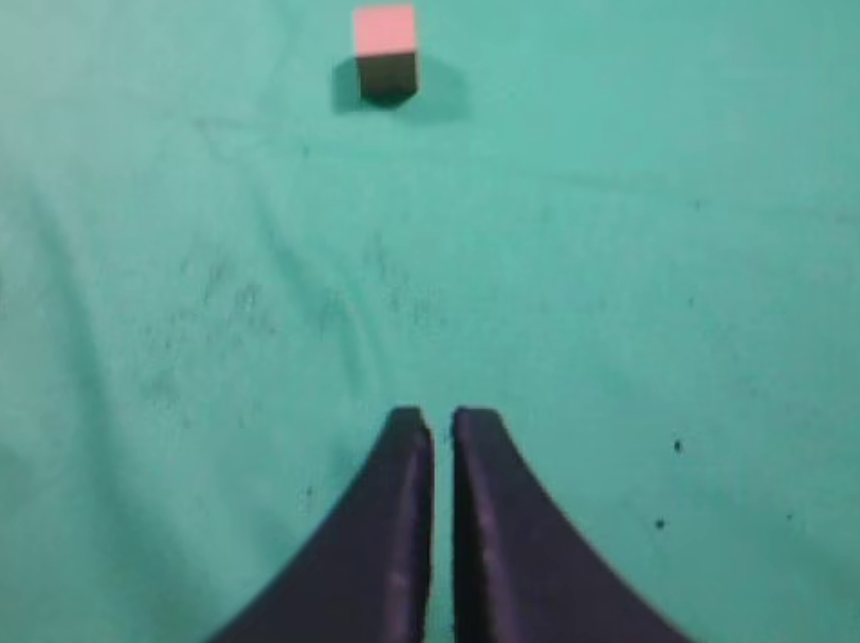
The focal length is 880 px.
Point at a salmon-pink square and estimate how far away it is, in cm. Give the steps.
Pixel: (386, 29)
Endpoints: (356, 32), (415, 27)
Span in the image = sqrt((415 - 356)^2 + (32 - 27)^2) = 59 px
Actual span: about 3.0 cm
Distance = focal length * actual span / span in the image = 880 * 3.0 / 59 = 44.7 cm
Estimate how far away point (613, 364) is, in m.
0.372
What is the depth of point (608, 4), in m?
0.484
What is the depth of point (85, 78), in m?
0.474
